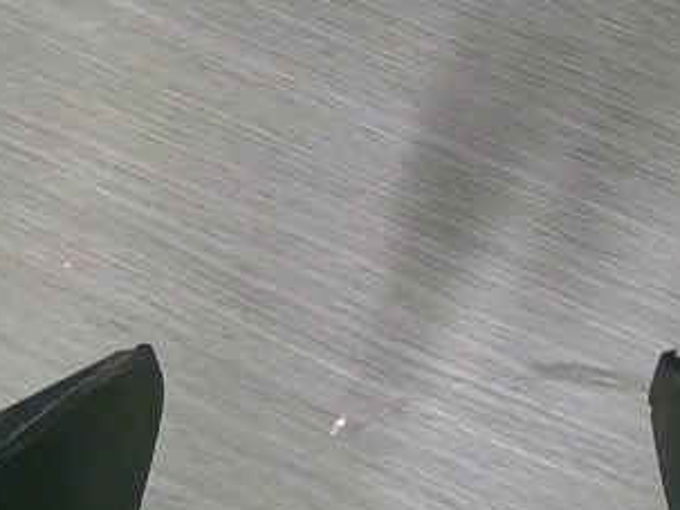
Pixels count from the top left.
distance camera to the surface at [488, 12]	0.270 m
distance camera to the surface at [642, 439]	0.283 m
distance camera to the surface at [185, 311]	0.312 m
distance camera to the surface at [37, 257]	0.322 m
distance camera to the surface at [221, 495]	0.323 m
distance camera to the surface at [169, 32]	0.295 m
